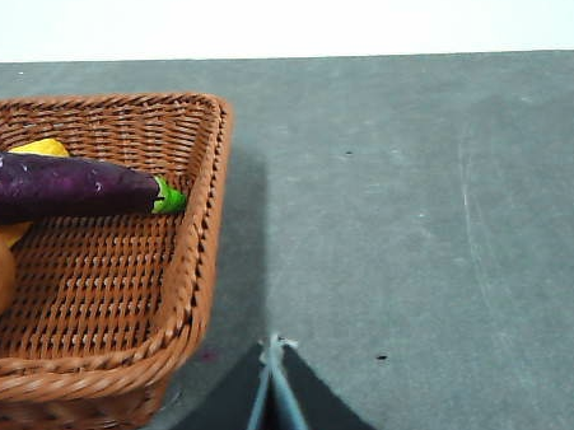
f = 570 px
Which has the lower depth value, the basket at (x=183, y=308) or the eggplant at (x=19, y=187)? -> The basket is closer.
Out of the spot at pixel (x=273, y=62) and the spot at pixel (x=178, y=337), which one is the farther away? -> That's the spot at pixel (x=273, y=62).
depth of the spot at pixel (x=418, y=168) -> Maybe 461 mm.
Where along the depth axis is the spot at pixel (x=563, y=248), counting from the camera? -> That's 365 mm.
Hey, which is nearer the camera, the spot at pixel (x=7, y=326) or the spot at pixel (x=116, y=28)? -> The spot at pixel (x=7, y=326) is closer.
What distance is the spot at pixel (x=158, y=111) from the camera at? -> 428 mm, roughly.
